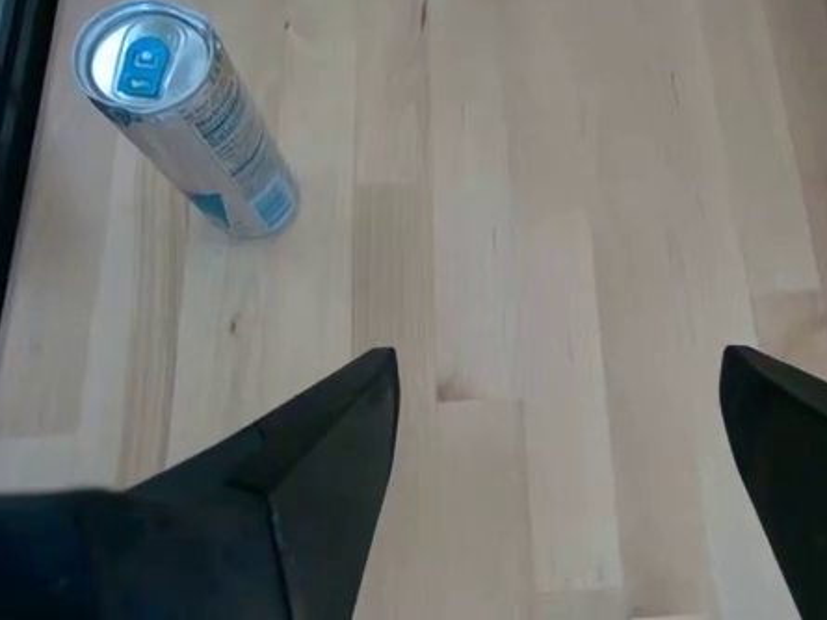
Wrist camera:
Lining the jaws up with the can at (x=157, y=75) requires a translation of 14 cm to the left and 5 cm up.
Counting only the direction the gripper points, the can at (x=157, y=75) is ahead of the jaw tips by 14 cm.
